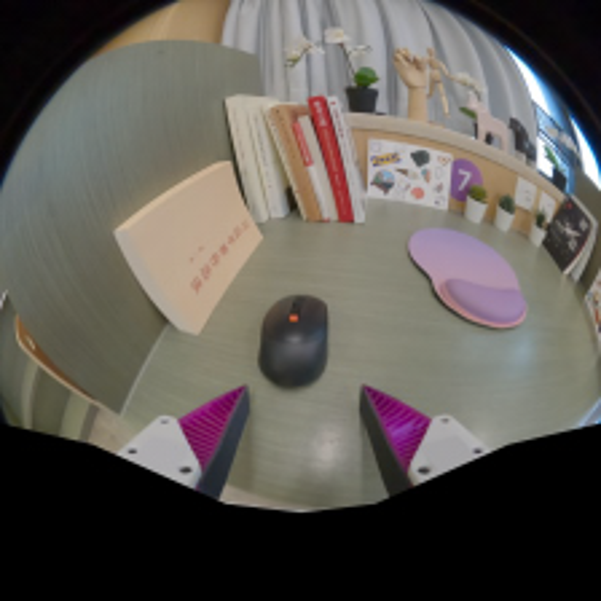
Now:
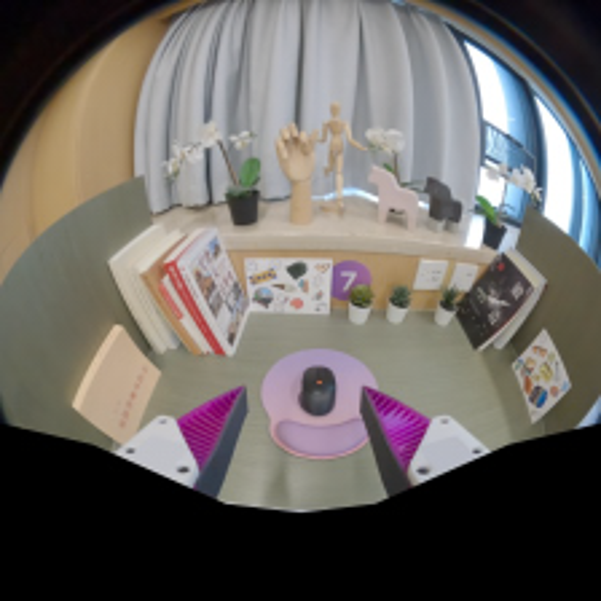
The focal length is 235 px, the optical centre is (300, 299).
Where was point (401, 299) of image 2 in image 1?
[509, 205]
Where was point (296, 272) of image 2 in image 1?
[420, 159]
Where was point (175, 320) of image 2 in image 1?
[300, 168]
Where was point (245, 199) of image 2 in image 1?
[367, 91]
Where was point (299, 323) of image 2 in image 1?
[422, 211]
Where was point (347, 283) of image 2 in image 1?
[463, 182]
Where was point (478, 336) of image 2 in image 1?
[564, 260]
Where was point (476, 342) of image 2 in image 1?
[562, 265]
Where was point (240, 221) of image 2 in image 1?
[360, 109]
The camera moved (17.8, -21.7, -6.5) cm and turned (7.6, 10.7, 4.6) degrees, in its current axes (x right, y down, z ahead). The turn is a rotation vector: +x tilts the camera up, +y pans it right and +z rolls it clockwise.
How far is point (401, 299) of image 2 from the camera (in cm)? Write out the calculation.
In image 1: (509, 205)
Lens distortion: too large to triangulate
Depth by eye ≈ 55.3 cm
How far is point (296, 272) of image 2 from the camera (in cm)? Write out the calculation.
In image 1: (420, 159)
Lens distortion: too large to triangulate
Depth by eye ≈ 56.9 cm
